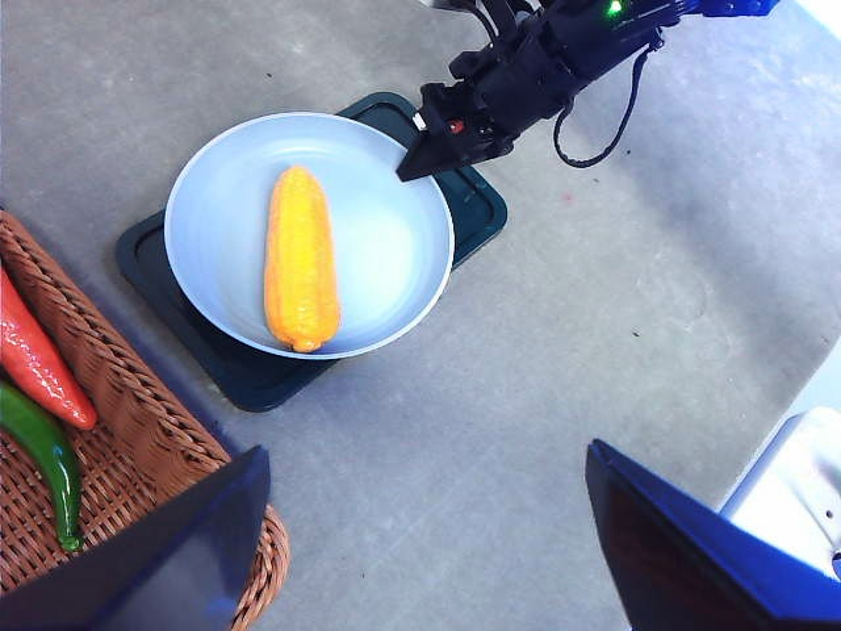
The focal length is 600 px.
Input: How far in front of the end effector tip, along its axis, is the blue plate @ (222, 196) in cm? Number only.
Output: 33.9
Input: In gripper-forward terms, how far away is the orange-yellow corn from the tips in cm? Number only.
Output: 28.0
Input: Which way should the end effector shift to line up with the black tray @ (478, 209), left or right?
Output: right
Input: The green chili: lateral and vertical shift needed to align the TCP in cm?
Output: 21.3 left; 12.0 down
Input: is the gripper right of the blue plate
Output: Yes
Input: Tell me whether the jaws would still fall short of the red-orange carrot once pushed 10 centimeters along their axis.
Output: Yes
